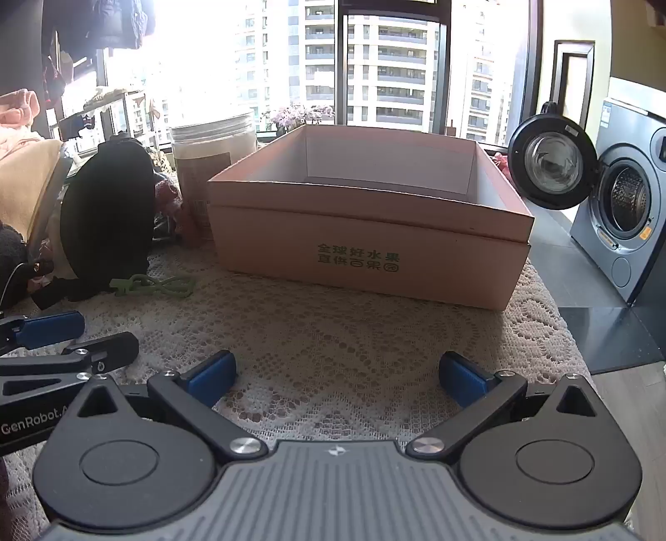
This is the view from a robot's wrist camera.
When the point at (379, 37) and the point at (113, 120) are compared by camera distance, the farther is the point at (113, 120).
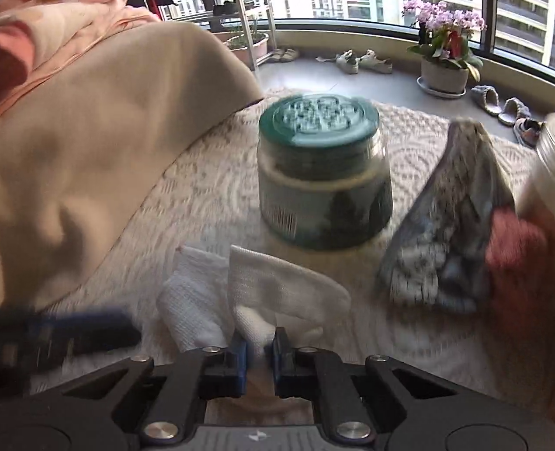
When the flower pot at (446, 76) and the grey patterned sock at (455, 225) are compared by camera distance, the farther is the flower pot.
